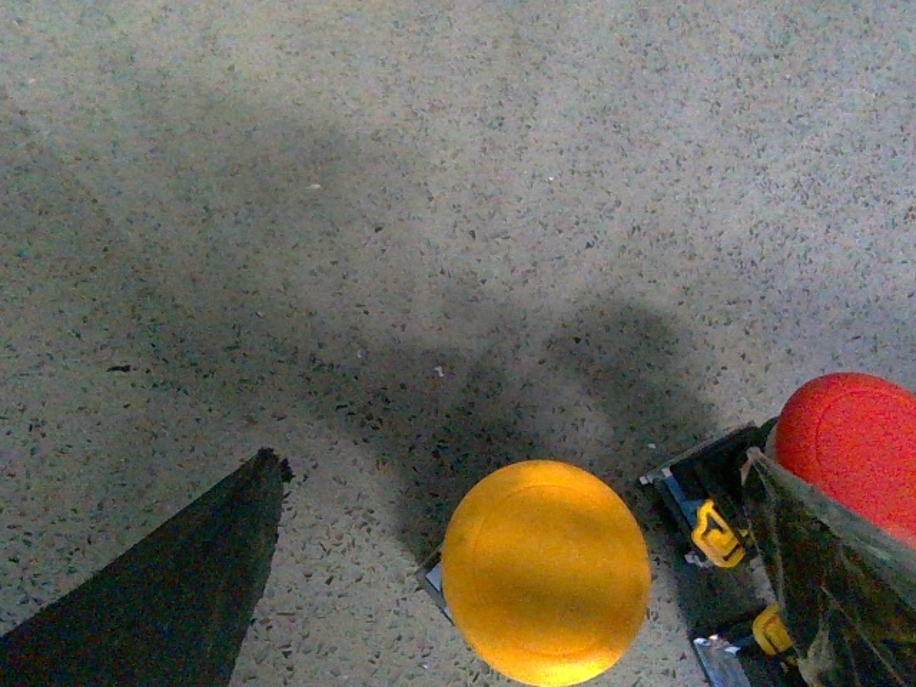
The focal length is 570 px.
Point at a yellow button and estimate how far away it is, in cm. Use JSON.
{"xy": [544, 570], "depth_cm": 9.7}
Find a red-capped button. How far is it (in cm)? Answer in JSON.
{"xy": [855, 447], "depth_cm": 11.0}
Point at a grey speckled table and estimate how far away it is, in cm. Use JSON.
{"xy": [430, 186], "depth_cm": 22.0}
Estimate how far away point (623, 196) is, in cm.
22.5
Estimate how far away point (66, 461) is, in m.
0.17
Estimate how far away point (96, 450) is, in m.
0.17
